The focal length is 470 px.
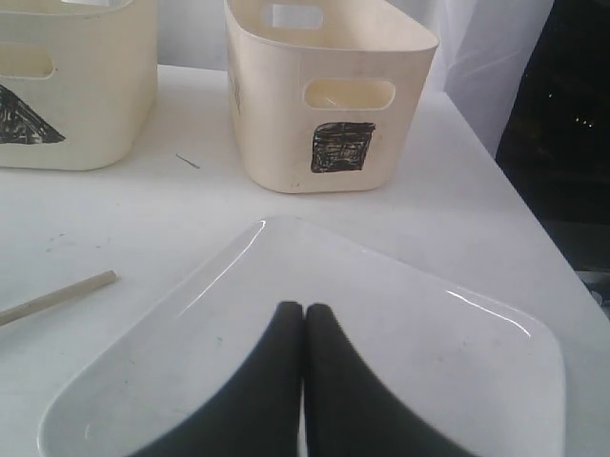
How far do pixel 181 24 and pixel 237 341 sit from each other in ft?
1.851

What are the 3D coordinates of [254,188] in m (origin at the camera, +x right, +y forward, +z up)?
(-0.049, 0.458, 0.021)

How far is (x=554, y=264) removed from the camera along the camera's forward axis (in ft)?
1.346

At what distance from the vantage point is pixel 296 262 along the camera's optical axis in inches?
14.71

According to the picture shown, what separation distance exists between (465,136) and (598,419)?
0.390 metres

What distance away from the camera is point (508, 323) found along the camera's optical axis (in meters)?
0.341

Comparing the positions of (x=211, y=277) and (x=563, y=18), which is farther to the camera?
(x=563, y=18)

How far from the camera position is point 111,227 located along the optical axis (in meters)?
0.389

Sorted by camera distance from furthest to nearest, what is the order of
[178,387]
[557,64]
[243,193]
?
[557,64] > [243,193] > [178,387]

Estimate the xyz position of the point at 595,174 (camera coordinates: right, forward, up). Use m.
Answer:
(0.600, 0.977, 0.071)

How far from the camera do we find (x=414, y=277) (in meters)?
0.365

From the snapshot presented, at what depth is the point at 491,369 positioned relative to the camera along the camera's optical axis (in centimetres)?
30.9

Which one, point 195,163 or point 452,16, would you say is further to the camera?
point 452,16

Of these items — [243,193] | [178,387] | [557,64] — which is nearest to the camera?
[178,387]

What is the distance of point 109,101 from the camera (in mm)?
411

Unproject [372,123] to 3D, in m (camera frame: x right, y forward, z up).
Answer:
(0.056, 0.383, 0.070)

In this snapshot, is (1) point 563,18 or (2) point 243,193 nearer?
(2) point 243,193

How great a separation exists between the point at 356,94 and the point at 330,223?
0.623 feet

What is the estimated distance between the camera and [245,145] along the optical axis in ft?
1.413

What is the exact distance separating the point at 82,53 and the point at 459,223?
0.354 meters

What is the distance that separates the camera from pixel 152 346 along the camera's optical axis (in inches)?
11.67

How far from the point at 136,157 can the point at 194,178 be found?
0.231 ft

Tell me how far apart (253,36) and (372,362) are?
0.237m
